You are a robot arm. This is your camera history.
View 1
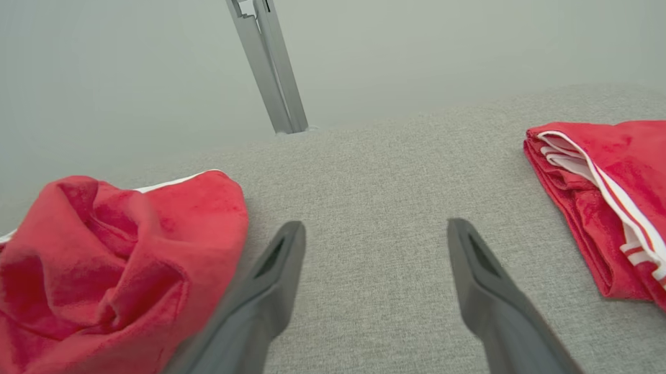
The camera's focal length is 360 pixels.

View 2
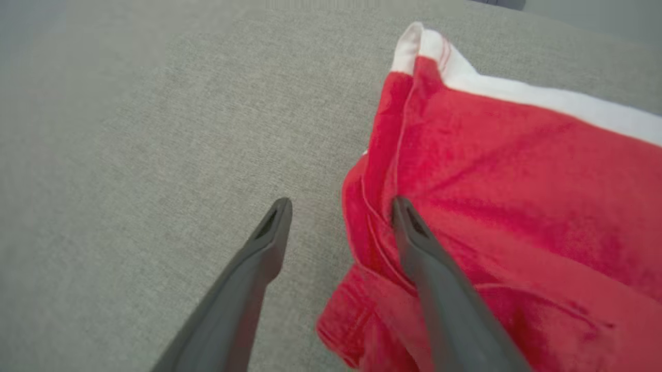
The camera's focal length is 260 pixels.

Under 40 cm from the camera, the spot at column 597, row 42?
yes
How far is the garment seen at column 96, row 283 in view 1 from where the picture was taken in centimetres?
20.1 cm
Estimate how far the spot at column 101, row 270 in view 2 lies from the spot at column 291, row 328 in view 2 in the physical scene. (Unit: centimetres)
13.9 cm
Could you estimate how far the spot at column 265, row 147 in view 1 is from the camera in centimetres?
44.8 cm
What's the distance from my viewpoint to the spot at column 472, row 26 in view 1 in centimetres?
64.6 cm
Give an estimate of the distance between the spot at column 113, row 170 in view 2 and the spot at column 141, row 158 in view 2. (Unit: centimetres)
2.6 cm
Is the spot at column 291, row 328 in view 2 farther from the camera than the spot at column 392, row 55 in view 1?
no
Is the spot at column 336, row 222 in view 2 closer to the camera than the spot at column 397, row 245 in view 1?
yes
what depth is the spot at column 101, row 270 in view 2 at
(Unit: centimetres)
16.7 cm
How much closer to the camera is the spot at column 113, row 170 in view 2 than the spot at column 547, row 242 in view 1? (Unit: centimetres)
3.6 cm
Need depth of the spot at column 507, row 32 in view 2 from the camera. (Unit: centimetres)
18.9 cm
